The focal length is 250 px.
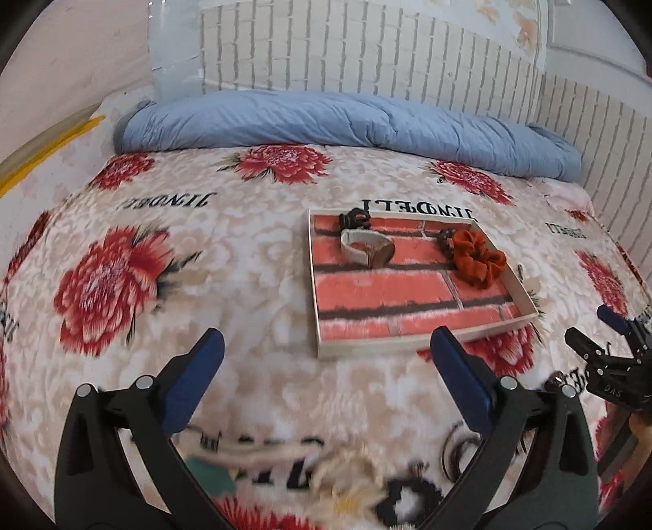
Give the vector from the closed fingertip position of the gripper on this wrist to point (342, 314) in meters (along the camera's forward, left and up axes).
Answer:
(0.163, -0.019, -0.030)

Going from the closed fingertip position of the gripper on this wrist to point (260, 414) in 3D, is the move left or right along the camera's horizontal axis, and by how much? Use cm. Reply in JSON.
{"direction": "left", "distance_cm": 6.3}

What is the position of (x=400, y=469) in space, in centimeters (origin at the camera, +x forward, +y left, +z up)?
(16.9, -7.1, -19.9)

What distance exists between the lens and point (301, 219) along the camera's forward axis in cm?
43.0

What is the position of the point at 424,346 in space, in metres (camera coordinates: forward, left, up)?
(0.261, -0.112, -0.099)

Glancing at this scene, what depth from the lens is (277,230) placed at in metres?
0.404

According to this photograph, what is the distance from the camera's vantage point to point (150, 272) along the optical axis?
1.022 ft

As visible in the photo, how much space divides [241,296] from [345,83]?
1.072m

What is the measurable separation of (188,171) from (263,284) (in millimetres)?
473

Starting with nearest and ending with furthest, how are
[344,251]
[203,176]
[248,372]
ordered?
[248,372] → [344,251] → [203,176]

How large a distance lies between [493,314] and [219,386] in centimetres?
37.2

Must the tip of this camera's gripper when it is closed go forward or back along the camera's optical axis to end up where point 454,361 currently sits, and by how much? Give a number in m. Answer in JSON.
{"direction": "back", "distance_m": 0.048}

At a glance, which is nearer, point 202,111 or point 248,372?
point 248,372

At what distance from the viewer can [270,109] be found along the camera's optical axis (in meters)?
0.679

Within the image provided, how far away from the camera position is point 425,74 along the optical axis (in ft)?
2.903

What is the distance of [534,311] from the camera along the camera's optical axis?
27.7 cm

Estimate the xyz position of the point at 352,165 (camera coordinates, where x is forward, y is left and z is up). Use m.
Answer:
(0.634, -0.071, 0.249)

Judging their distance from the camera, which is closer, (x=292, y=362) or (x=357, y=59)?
(x=292, y=362)

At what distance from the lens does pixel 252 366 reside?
24.1 centimetres

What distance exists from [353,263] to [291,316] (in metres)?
0.124

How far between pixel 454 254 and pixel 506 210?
13.97 inches

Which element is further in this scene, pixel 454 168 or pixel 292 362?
pixel 454 168

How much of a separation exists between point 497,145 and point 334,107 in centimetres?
62.4

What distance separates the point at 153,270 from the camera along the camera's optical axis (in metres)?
0.315

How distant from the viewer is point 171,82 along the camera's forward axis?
2.634ft

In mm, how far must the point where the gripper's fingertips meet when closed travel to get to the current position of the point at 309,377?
139

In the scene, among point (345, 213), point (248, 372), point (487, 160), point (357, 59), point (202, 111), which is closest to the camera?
point (248, 372)
